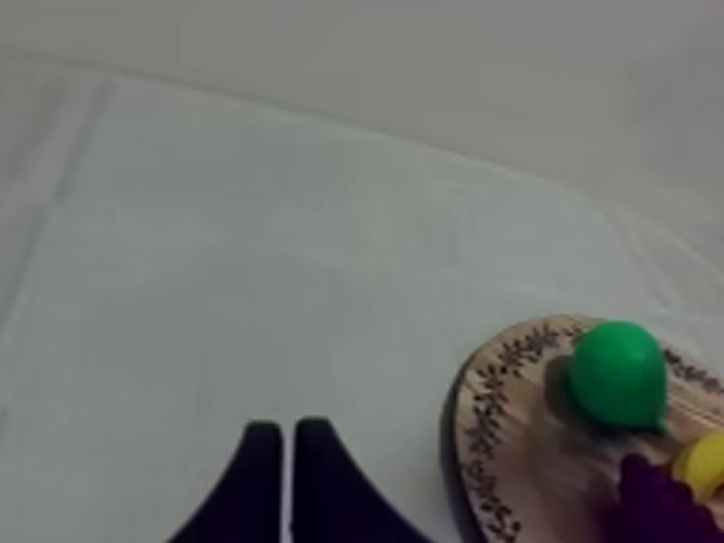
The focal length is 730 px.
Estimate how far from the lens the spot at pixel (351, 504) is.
approx. 89 mm
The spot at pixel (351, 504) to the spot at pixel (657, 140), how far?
approx. 766 mm
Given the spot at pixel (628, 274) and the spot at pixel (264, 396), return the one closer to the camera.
the spot at pixel (264, 396)
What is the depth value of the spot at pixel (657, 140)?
approx. 757 mm
